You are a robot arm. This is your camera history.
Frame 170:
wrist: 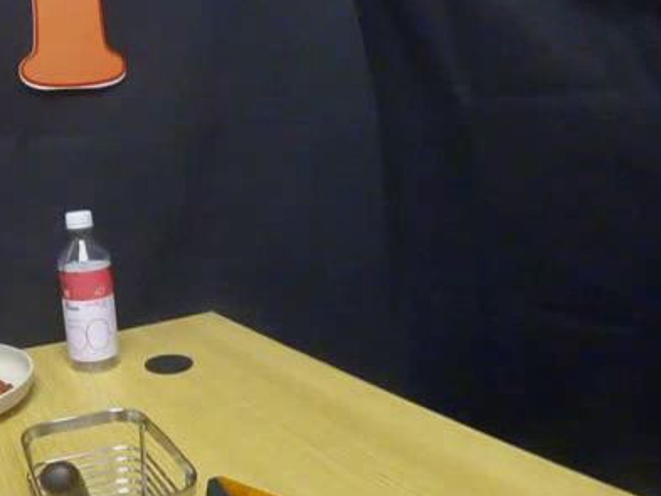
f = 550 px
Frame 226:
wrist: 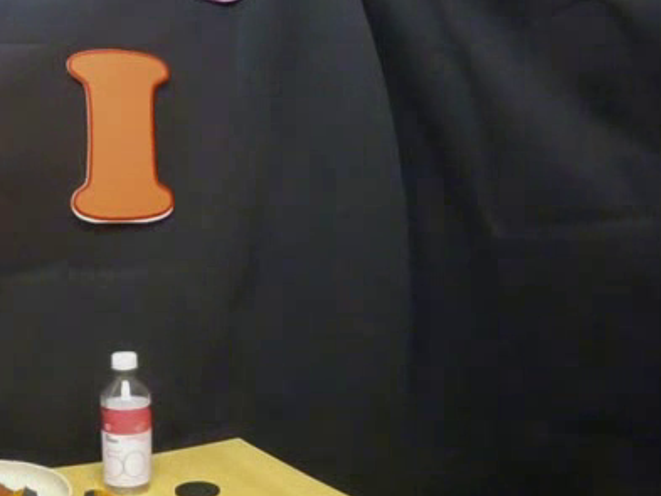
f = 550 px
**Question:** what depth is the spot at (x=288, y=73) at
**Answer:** approx. 980 mm

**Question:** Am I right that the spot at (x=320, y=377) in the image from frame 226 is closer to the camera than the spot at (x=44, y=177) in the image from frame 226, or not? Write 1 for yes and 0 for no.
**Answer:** 0

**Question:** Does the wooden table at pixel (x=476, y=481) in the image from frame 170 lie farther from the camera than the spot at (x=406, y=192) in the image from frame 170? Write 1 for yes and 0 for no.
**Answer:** 0

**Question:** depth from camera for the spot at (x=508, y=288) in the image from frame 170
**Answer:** approx. 889 mm

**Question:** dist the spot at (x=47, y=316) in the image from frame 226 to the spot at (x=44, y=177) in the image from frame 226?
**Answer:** approx. 232 mm

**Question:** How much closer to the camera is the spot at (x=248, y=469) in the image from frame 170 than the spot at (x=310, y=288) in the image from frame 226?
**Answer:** 573 mm

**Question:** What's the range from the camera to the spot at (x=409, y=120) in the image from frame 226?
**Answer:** approx. 1043 mm

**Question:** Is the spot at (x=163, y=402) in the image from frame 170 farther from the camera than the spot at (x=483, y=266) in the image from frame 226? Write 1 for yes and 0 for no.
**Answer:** 0

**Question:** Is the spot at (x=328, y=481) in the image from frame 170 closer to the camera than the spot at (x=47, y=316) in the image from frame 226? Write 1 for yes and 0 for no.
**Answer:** 1

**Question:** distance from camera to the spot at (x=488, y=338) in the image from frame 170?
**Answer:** approx. 919 mm

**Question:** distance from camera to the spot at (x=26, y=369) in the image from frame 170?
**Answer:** approx. 498 mm

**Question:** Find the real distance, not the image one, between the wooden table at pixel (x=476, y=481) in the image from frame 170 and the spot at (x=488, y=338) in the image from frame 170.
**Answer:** approx. 577 mm

